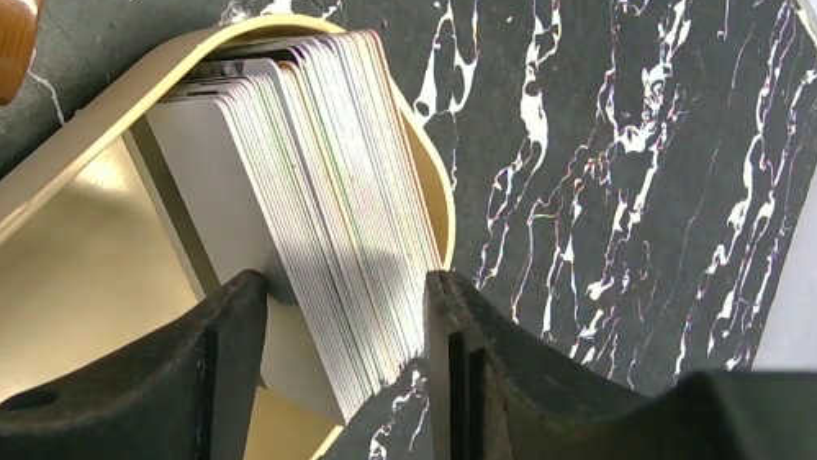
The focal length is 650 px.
1. Does aligning the hand with the tan oval tray near (102, 252) involve moving right?
no
2. my fingertips and the leaning credit cards near (347, 171): how far apart in mm?
approximately 25 mm
3. Please report the distance between the lens and the tan oval tray near (102, 252). I need it in mm.
approximately 170 mm
